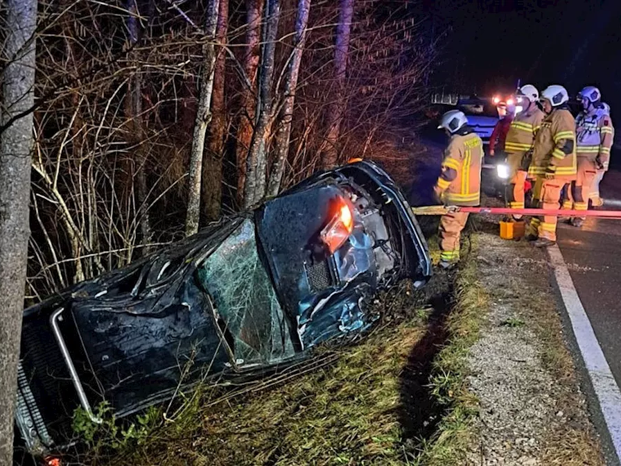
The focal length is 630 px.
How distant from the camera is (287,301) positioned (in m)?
3.90

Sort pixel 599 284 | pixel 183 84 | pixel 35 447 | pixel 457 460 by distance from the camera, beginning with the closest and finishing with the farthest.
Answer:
pixel 457 460, pixel 35 447, pixel 599 284, pixel 183 84

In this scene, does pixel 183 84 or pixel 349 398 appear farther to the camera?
pixel 183 84

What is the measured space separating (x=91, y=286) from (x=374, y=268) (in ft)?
6.00

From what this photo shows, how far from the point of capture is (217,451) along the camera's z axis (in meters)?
3.54

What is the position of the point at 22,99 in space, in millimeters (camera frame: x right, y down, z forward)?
(-1340, -621, 2879)

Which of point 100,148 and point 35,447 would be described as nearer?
point 35,447

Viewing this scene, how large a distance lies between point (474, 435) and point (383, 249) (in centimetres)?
157

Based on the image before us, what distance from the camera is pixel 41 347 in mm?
3523

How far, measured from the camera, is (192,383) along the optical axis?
3.73 meters

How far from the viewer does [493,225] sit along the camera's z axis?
744 centimetres

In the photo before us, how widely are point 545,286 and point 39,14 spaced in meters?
4.23

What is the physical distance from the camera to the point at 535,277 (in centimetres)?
546

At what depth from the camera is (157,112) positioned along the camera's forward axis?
7828 millimetres

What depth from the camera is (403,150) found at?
13.3 meters

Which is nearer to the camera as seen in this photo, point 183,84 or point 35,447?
point 35,447

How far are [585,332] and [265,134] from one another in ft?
12.2

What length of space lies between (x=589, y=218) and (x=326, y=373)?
5.23m

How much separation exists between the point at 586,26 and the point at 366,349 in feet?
94.6

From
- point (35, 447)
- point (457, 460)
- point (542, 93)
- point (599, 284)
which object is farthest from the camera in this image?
point (542, 93)

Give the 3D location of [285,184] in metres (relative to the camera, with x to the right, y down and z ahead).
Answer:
(-0.35, -0.70, 8.99)

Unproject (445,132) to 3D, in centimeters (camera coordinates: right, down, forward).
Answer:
(126, -94, 592)

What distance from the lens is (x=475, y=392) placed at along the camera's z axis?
342 cm
